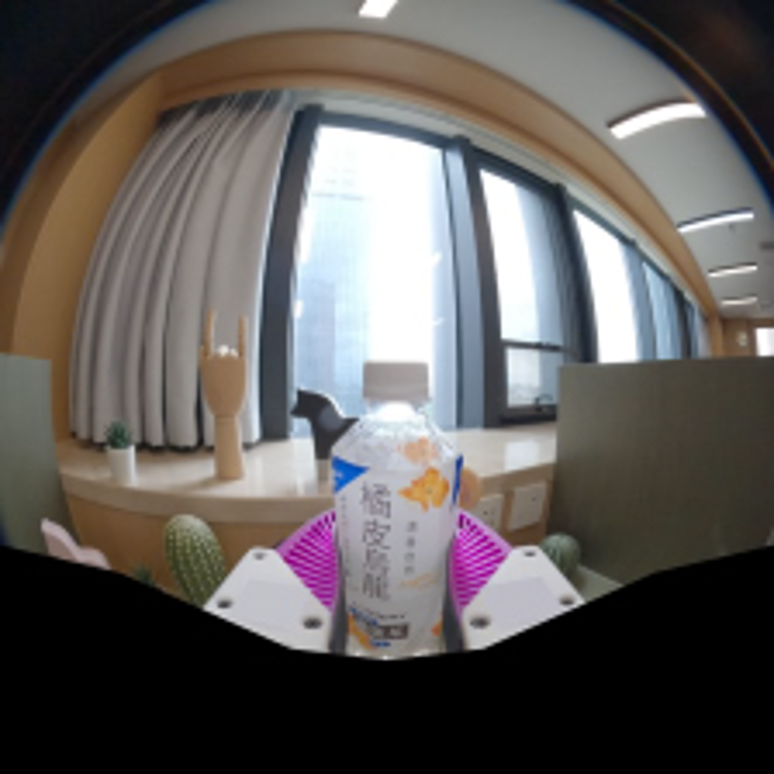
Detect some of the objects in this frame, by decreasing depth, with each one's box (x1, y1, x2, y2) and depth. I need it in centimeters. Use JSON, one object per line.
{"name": "white wall socket", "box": [508, 484, 546, 529], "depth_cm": 50.2}
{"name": "black animal figurine", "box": [290, 390, 359, 480], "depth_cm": 47.1}
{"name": "white wall socket", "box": [473, 494, 504, 532], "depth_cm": 47.0}
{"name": "wooden hand sculpture", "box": [200, 311, 249, 480], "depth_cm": 43.9}
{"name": "green cactus", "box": [539, 532, 580, 577], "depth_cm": 38.6}
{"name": "green cactus", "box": [166, 515, 228, 608], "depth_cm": 26.6}
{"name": "pink object", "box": [276, 511, 511, 615], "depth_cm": 9.8}

